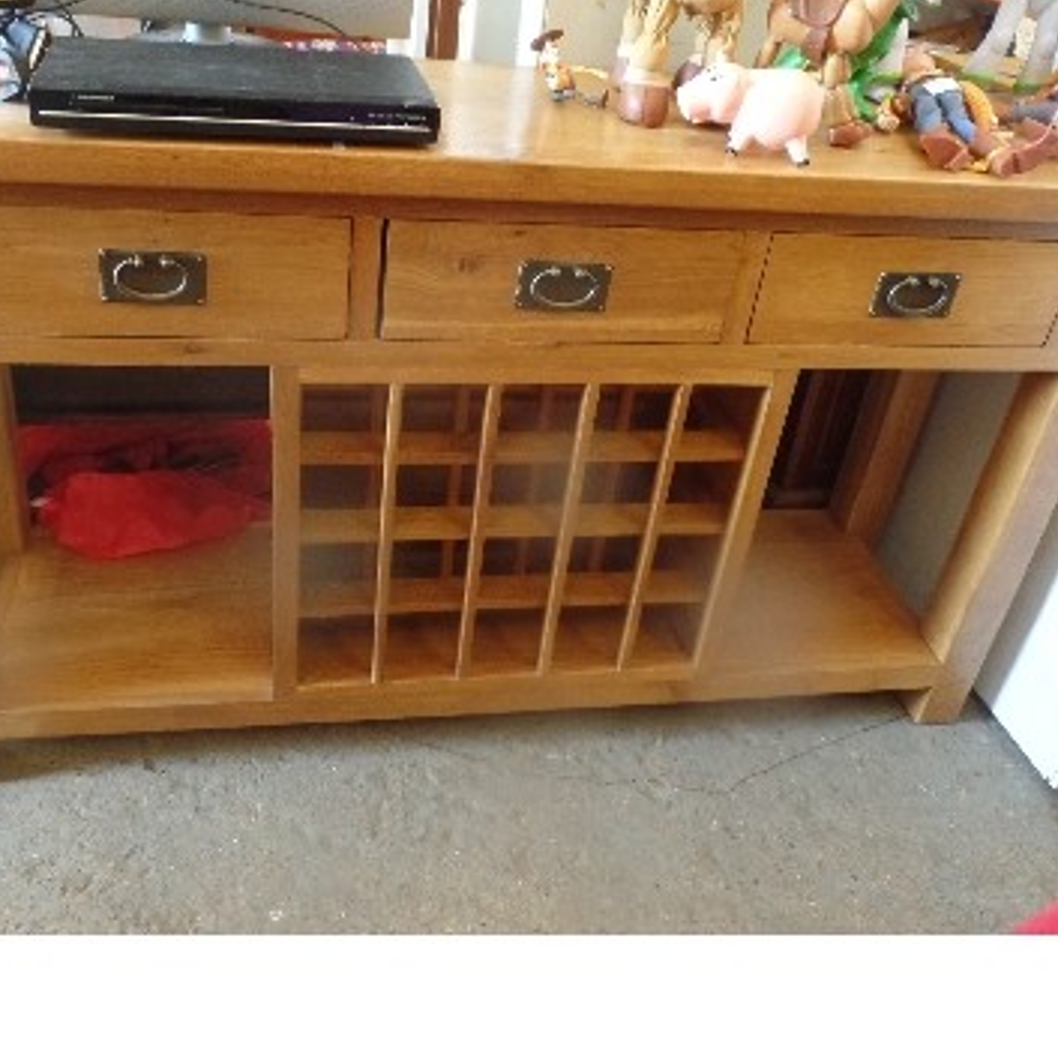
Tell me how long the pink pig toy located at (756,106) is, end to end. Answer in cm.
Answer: roughly 16 cm
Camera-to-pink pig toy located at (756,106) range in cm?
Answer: roughly 137 cm
